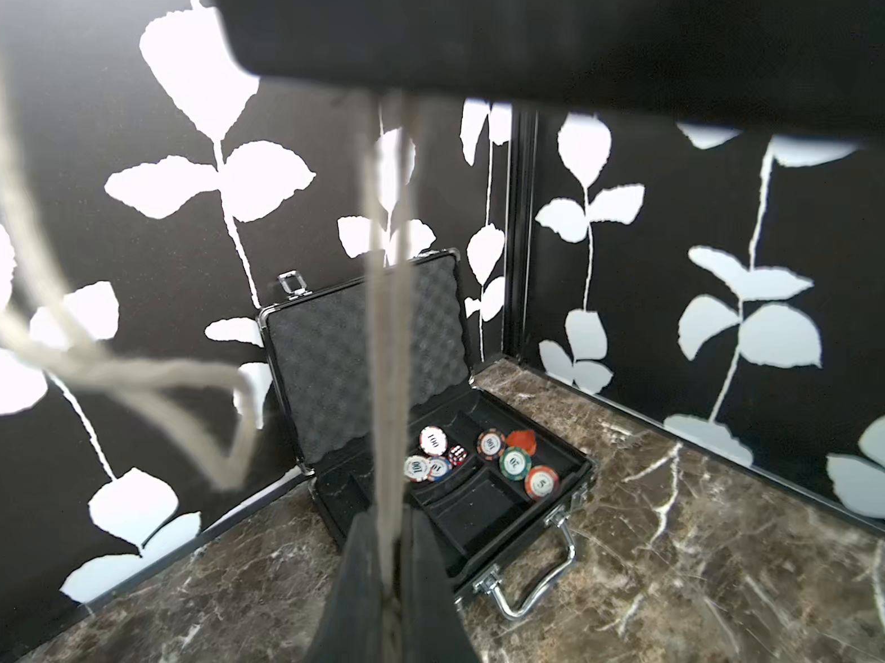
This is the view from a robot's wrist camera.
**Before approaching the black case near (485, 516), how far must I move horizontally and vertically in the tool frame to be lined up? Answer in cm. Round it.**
right by 11, then down by 30

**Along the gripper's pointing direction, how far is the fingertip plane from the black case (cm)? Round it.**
23

